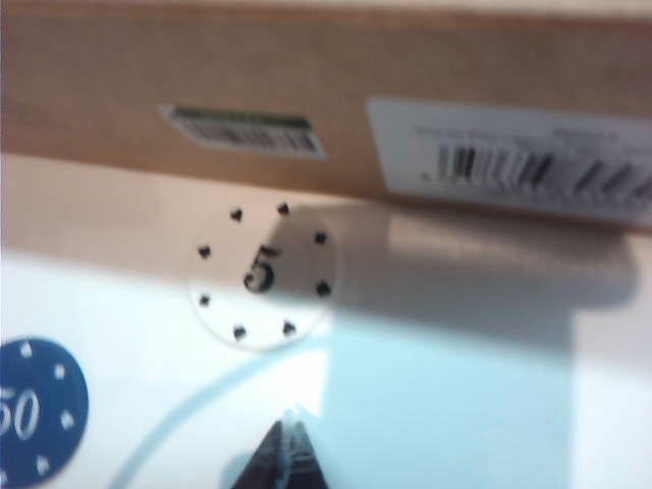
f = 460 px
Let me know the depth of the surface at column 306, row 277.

around 0.112 m

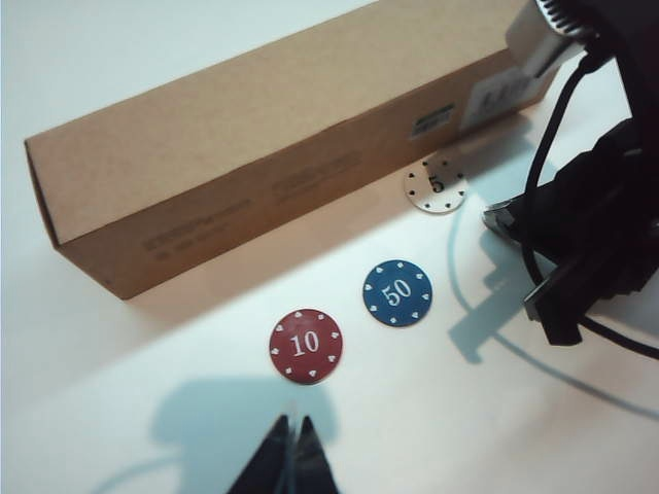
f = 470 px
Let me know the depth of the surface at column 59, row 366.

around 0.243 m

